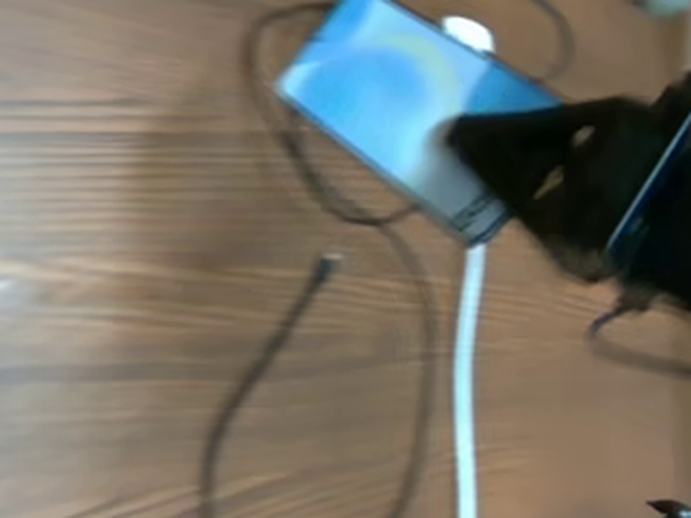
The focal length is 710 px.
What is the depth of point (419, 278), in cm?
66.6
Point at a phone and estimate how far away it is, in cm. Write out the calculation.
Pixel: (384, 81)
Opposite edges: (377, 171), (461, 44)
Apparent span = √((461 - 377)² + (171 - 44)²) = 152 px
True span ≈ 7.6 cm
Distance = focal length × true span / apparent span = 710 × 7.6 / 152 = 35.5 cm
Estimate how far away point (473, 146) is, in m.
0.323
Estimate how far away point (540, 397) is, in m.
0.763
